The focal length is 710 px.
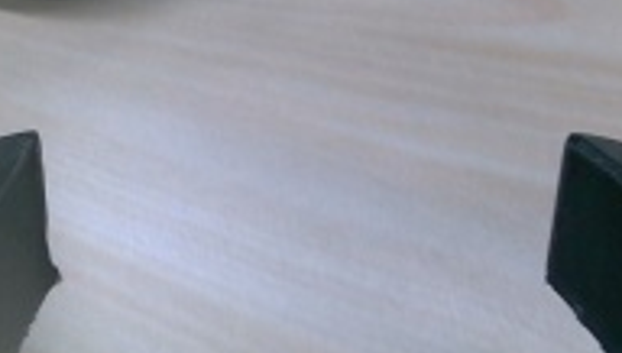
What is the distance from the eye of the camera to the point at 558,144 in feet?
0.573

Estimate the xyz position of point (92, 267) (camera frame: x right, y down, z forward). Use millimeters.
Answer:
(-56, 23, 178)

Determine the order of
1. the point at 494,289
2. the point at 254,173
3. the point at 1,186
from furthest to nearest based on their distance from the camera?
1. the point at 254,173
2. the point at 494,289
3. the point at 1,186

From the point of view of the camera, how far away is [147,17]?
0.210 m

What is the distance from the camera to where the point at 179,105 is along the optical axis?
194 millimetres

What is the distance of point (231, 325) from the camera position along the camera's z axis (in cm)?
16.7

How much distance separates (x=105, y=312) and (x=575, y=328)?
0.107 meters

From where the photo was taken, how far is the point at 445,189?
0.173 m

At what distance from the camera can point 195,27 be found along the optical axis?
0.672ft

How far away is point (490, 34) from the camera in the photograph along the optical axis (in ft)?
0.624

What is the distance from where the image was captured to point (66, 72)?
205 mm

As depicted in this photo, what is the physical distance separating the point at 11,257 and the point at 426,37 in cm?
13.6

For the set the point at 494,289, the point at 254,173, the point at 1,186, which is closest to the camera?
the point at 1,186

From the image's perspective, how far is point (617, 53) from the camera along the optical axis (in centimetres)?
18.2

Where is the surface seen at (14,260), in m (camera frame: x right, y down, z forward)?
(-0.038, 0.011, 0.087)

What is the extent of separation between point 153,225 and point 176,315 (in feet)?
0.081

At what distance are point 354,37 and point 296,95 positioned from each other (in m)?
0.024

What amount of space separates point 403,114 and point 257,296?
0.059 meters

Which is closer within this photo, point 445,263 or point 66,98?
point 445,263

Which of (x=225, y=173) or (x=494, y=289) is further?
(x=225, y=173)

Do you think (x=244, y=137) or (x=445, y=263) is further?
(x=244, y=137)

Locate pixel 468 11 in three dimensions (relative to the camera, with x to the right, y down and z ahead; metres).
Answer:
(0.042, -0.045, 0.194)

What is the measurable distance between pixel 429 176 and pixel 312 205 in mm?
29
